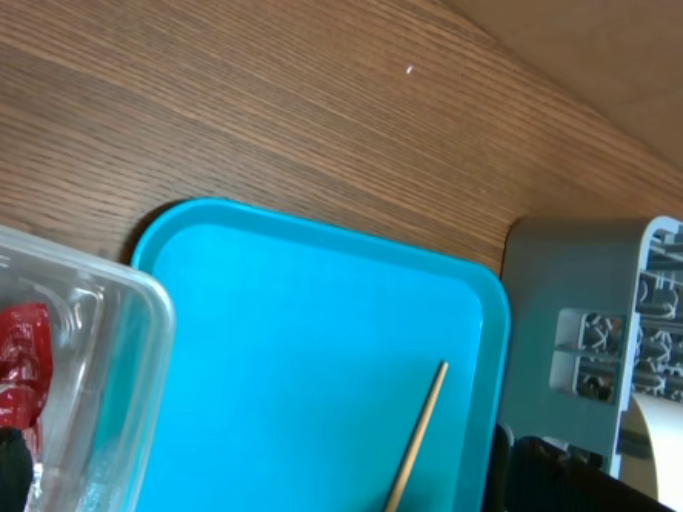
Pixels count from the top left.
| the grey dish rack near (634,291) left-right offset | Right by 24.4 cm. |
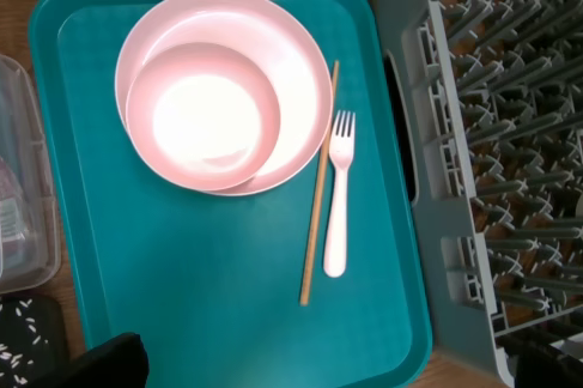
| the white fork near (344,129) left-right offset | Right by 1.1 cm. |
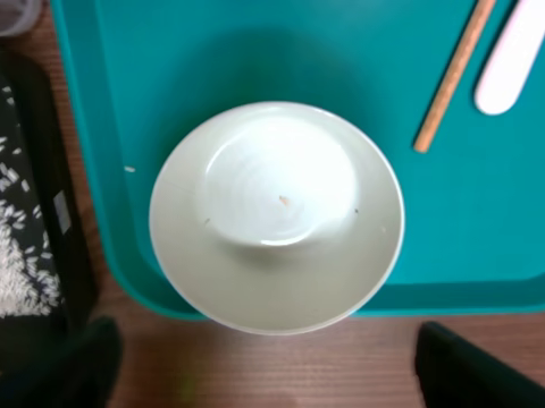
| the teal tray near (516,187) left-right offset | Right by 14.3 cm. |
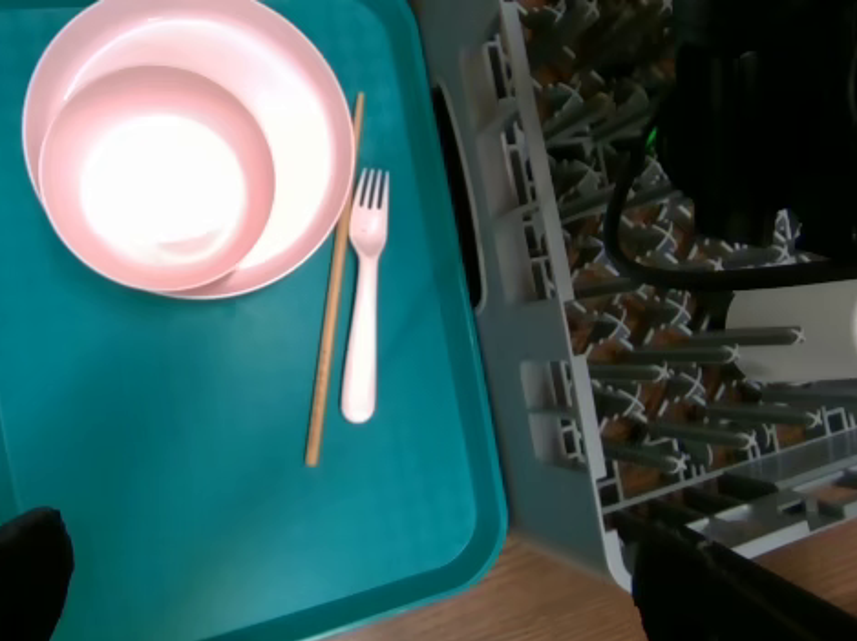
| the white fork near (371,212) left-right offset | Right by 1.1 cm. |
